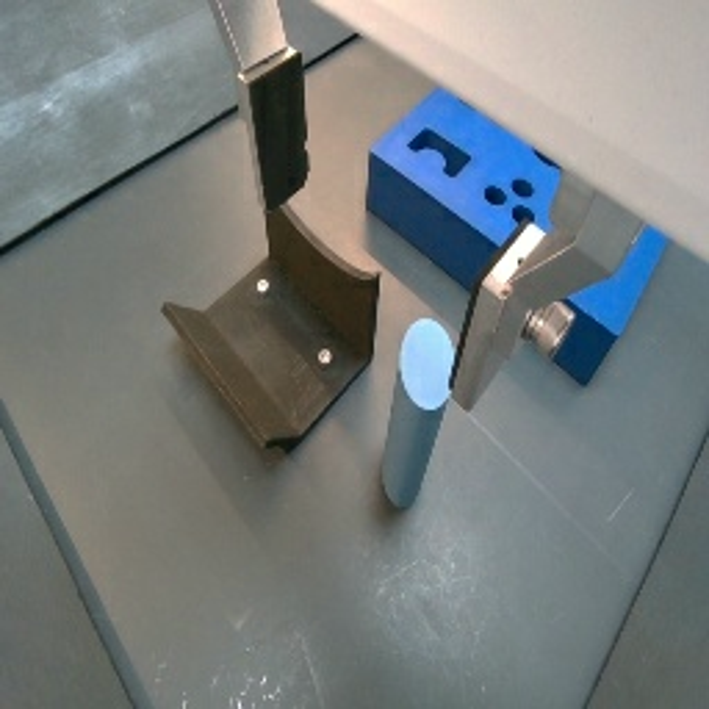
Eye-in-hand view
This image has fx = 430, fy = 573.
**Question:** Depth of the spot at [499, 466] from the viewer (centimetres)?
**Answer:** about 30.5 cm

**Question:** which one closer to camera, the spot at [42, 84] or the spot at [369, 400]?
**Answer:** the spot at [369, 400]

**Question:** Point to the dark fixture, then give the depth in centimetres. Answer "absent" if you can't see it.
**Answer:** [281, 347], 33.7 cm

